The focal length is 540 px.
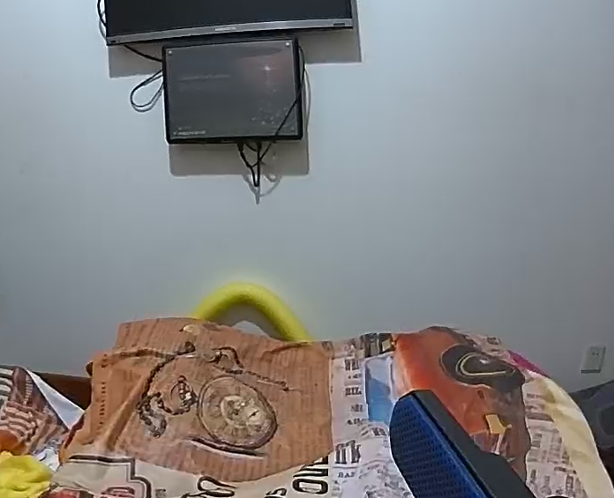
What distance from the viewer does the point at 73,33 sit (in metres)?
1.541

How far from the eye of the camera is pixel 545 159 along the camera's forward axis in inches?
62.82

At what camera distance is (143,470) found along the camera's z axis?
2.246 feet

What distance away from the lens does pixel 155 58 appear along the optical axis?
1.557 m

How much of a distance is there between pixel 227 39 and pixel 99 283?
34.98 inches

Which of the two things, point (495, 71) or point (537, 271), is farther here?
point (537, 271)

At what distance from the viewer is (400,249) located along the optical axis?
1.661m

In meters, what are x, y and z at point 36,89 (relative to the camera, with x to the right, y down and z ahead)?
(-0.866, -0.536, 1.577)

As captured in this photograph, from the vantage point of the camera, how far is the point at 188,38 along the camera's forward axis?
1496mm

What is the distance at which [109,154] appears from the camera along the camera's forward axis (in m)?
1.617

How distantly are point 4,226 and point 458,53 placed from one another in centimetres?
159.8

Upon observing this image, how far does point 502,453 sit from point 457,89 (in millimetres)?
1139

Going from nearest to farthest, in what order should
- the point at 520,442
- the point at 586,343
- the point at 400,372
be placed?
1. the point at 520,442
2. the point at 400,372
3. the point at 586,343

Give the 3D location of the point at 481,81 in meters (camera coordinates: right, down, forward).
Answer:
(0.554, -0.492, 1.556)

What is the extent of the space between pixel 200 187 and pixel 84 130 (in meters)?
0.425

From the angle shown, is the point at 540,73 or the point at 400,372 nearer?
the point at 400,372

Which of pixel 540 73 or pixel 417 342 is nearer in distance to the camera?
pixel 417 342

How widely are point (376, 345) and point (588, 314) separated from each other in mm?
1065

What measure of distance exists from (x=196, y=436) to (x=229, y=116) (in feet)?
3.301

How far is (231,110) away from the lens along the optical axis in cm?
151.0

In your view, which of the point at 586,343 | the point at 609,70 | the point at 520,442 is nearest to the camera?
the point at 520,442

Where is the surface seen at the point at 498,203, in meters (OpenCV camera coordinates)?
(0.607, -0.136, 1.627)

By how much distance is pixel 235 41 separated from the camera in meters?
1.475
